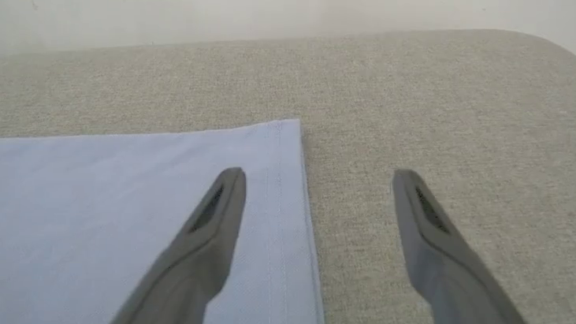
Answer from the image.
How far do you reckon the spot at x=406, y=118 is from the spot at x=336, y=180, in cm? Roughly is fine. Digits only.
8

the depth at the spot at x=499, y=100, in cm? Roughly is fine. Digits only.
27

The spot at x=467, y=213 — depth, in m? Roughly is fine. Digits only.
0.19

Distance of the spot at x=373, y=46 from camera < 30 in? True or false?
True

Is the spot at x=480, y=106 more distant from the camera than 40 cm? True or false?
False

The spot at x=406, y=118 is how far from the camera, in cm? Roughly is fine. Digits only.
25

